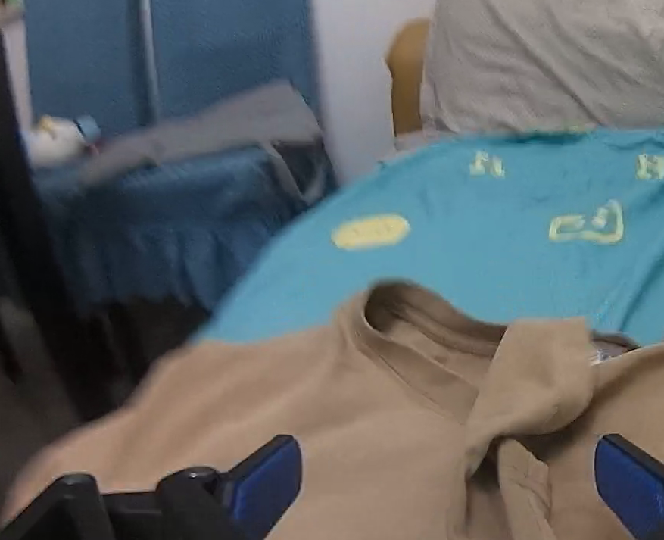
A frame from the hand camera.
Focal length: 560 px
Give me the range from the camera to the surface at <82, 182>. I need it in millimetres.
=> 823 mm
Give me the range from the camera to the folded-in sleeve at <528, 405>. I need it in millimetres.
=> 214 mm
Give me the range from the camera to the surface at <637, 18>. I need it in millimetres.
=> 696 mm
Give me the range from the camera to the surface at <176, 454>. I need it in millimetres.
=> 261 mm
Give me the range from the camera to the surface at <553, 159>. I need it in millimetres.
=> 585 mm
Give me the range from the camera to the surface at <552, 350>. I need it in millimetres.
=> 228 mm
